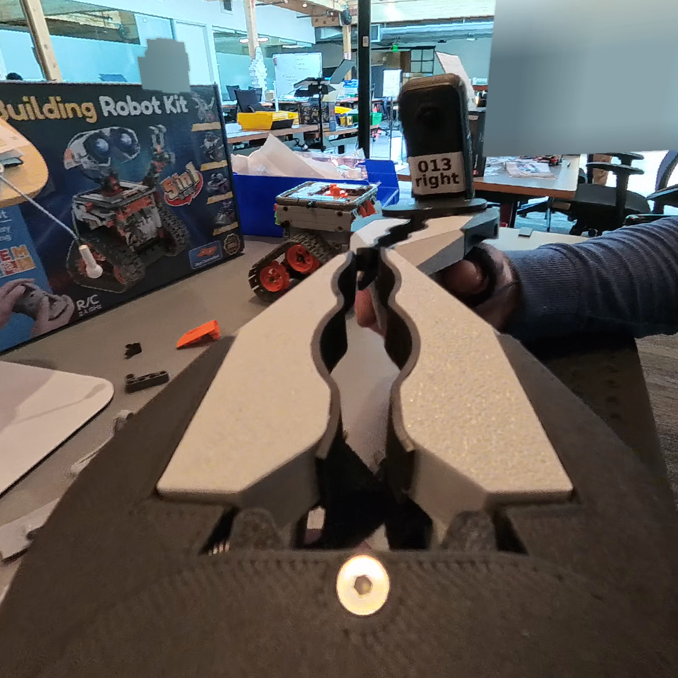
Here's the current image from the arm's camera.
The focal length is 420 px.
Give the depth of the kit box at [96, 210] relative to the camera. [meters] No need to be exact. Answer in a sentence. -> Relative to the camera, the kit box at [96, 210] sits at a depth of 0.43 meters.
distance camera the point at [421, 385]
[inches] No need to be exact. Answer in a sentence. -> The point at [421, 385] appears at a camera distance of 3 inches.
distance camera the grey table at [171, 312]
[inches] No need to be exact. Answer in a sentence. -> Along the camera's viewing axis, the grey table at [171, 312] is 18 inches out.
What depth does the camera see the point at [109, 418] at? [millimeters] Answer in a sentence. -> Measured from the camera, the point at [109, 418] is 329 millimeters away.
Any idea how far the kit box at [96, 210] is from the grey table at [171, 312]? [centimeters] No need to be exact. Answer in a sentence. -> The distance separating the kit box at [96, 210] and the grey table at [171, 312] is roughly 13 centimeters.
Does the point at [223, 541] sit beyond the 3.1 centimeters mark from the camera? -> Yes
